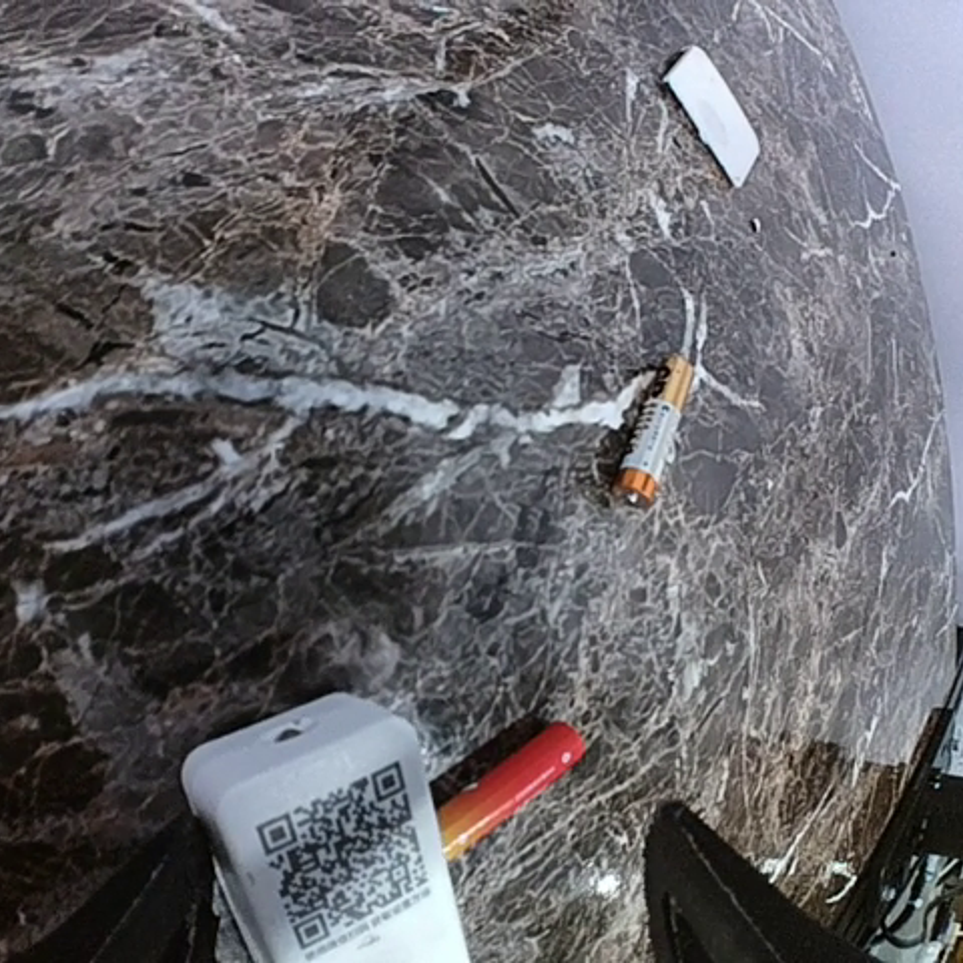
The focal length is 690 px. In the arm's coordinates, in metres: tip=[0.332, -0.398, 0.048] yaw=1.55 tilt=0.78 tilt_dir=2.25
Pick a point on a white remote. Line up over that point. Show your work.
White remote: at (309, 801)
Going straight down, the gripper lands at: (392, 826)
Gap right in the image ~ -0.014 m
Gap up in the image ~ 0.008 m
Image right, in the arm's axes = (cos(yaw), sin(yaw)) = (cos(1.55), sin(1.55)) = (0.021, 1.000)
Image up, in the arm's axes = (-sin(yaw), cos(yaw)) = (-1.000, 0.021)
Move = gap right * image right + gap up * image up = -0.014 * (0.021, 1.000) + 0.008 * (-1.000, 0.021) = (-0.008, -0.014) m
New position = tip + move = (0.332, -0.398) + (-0.008, -0.014) = (0.324, -0.412) m
Distance to move = sqrt((-0.008)**2 + (-0.014)**2) = 0.016 m
Lined up to begin with (within 0.02 m)? 0.016 < 0.02, so yes
